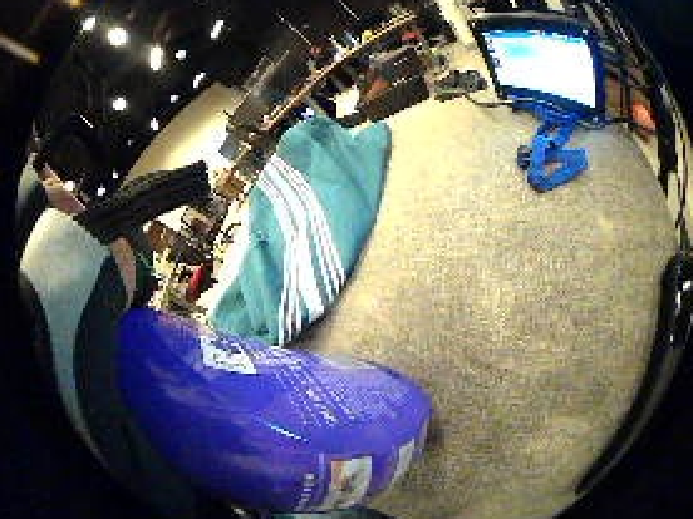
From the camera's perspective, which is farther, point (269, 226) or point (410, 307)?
point (269, 226)

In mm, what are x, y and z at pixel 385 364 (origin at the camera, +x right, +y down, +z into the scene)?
(27, 78, 129)

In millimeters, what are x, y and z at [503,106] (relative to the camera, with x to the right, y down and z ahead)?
(170, -162, 120)

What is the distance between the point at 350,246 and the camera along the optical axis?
0.178m

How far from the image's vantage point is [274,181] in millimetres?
253

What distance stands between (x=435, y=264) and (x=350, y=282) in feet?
0.264

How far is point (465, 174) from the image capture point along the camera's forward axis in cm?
13.8

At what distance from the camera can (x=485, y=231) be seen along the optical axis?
11.4cm

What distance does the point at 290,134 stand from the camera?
0.214m

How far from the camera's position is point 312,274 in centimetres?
17.5

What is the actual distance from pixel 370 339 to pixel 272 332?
0.092 m

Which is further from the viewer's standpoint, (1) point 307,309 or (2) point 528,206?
(1) point 307,309

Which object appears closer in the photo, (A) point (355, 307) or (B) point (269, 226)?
(A) point (355, 307)

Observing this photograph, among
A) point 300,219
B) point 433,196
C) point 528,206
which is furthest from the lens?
point 300,219

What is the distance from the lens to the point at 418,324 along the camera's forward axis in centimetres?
12.6

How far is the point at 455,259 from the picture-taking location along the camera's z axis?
0.407 feet

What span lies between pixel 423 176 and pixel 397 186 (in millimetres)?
30

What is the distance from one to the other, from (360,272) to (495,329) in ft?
0.392

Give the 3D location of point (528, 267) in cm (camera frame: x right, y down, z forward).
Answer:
(11.2, 0.8, 8.6)

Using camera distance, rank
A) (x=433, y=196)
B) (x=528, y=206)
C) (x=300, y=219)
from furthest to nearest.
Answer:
(x=300, y=219)
(x=433, y=196)
(x=528, y=206)

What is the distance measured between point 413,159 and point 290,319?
213 mm

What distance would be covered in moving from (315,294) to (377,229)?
3.40 inches

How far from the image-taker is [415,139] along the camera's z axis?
0.200 m
